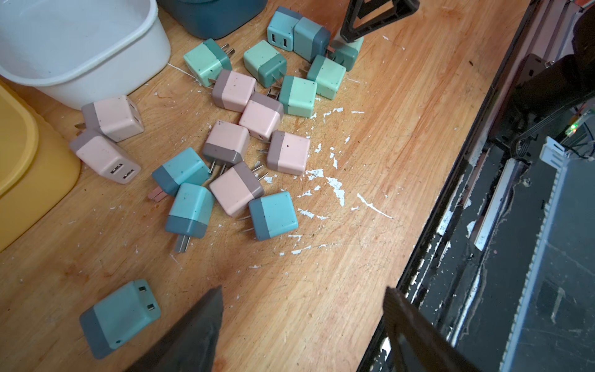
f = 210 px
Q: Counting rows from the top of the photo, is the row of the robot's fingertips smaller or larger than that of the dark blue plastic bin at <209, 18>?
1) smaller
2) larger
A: 2) larger
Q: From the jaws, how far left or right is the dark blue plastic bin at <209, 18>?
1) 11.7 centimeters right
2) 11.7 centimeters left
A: 2) 11.7 centimeters left
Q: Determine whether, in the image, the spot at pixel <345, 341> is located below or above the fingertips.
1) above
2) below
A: 2) below
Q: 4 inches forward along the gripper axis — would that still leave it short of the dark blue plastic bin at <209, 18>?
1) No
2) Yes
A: 2) Yes
